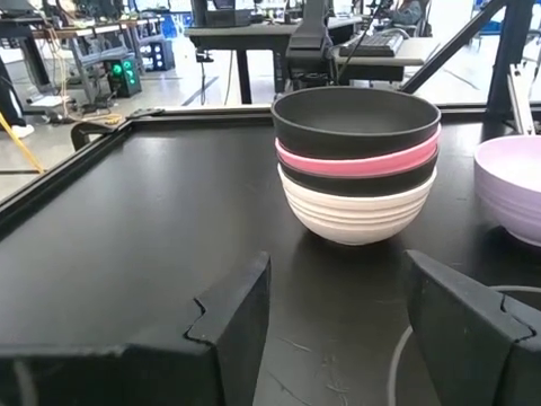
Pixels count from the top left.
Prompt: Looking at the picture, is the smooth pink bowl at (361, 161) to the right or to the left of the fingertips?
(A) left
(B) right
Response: B

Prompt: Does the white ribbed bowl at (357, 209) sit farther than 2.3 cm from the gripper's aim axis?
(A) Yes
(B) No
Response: A

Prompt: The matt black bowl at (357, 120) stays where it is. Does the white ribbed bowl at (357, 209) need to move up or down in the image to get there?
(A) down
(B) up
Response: B

